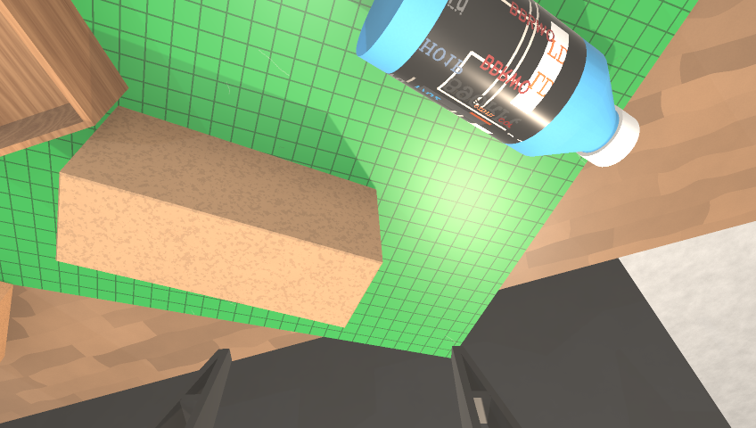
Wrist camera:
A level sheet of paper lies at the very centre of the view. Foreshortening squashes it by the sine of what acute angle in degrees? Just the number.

52

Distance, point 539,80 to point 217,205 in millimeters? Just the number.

157

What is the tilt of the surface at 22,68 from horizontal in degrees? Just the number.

0

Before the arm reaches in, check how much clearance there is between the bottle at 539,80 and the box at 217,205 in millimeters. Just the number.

76

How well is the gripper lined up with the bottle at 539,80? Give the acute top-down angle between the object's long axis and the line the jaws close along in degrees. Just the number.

32

